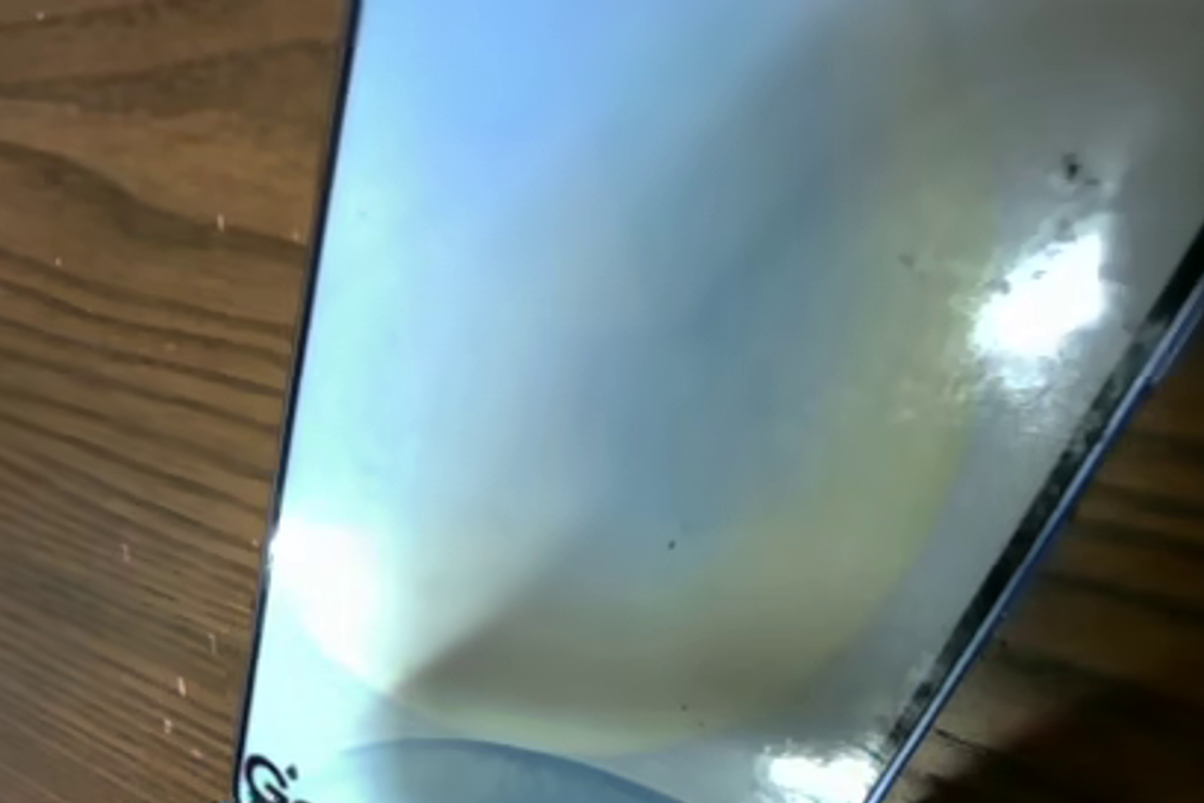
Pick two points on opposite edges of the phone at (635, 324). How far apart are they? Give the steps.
Real size ≈ 7.5 cm
Edge pixels: (338, 129), (1021, 579)
Size in pixels = √((1021 − 338)² + (579 − 129)²) = 818 px
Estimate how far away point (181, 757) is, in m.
0.158
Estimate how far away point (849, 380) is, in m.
0.075
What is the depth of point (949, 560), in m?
0.075
